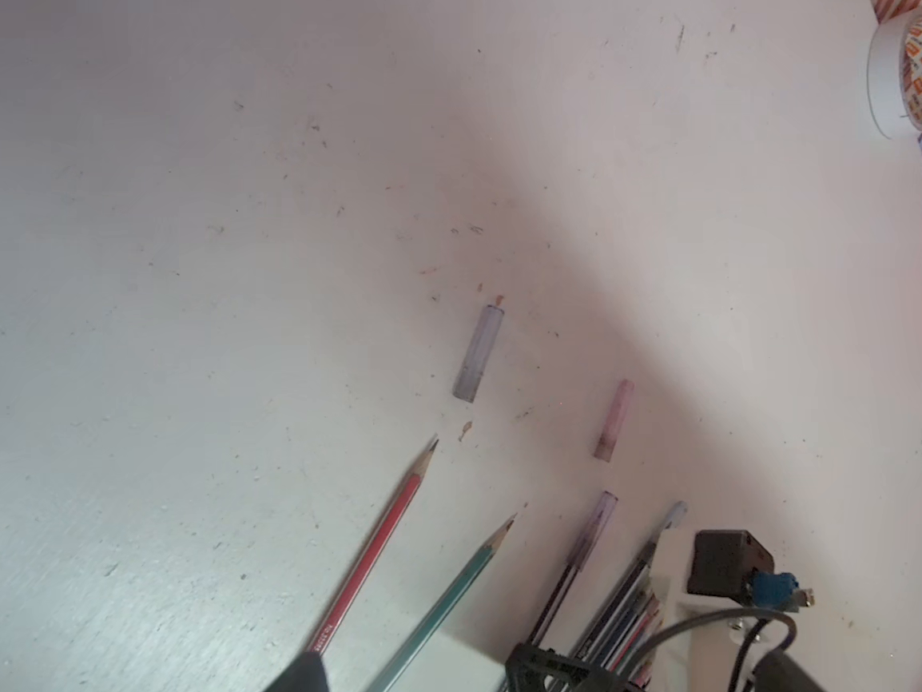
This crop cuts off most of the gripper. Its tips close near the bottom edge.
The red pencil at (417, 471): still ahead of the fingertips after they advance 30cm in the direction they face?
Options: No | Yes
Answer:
No
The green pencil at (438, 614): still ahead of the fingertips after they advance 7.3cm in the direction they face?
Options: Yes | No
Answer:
Yes
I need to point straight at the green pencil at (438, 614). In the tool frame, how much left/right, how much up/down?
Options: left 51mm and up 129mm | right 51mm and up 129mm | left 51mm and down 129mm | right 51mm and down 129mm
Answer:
left 51mm and down 129mm
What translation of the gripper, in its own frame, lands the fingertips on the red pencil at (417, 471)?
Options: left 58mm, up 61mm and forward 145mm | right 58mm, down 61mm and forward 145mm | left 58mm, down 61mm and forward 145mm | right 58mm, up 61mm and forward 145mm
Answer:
left 58mm, down 61mm and forward 145mm
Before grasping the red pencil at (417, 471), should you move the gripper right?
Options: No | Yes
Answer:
No
